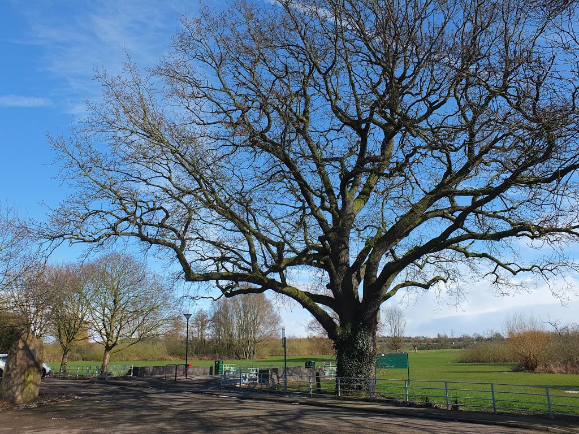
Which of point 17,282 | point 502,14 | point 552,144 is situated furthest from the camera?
point 17,282

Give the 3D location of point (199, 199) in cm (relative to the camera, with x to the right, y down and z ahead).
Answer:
(-348, -67, 1625)

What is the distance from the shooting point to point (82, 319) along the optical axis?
3744 cm

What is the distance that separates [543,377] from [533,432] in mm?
25121

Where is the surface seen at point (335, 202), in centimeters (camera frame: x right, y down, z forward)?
(203, -67, 1862)

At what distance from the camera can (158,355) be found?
59812 millimetres

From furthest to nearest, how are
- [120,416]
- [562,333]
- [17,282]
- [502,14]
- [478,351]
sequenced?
[478,351] → [562,333] → [17,282] → [120,416] → [502,14]

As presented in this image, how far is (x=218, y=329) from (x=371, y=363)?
54.7 meters

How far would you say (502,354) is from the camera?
45.2 metres

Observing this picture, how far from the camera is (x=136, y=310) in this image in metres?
38.0

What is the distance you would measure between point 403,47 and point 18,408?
56.6ft

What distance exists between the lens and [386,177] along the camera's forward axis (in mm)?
15867

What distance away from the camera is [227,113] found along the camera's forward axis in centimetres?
1738

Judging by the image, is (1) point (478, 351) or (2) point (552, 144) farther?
(1) point (478, 351)

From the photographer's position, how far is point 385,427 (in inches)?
412

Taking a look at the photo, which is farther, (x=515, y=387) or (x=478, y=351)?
(x=478, y=351)

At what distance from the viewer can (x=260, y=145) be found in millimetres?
17219

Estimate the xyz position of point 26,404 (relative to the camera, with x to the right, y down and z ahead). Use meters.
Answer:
(-9.22, 6.60, 14.69)

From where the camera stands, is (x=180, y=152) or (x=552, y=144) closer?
(x=552, y=144)

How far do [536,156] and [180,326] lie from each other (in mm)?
39717

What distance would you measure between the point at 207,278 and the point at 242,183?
416cm

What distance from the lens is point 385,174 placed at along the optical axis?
15.4 meters

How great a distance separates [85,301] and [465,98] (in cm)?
3556
